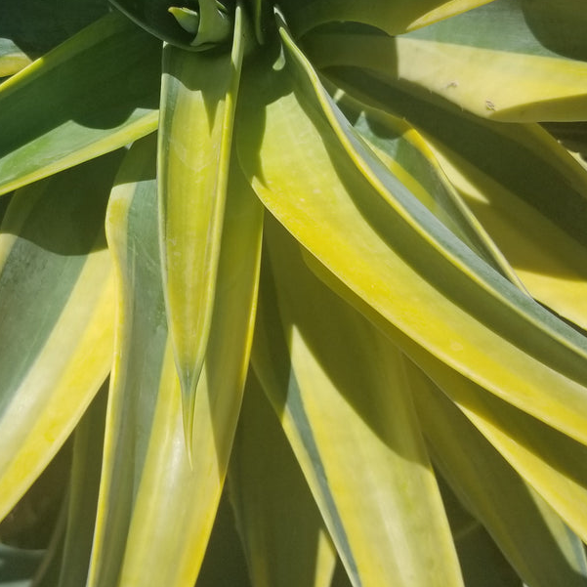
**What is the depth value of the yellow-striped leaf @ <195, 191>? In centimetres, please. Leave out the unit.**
46.3

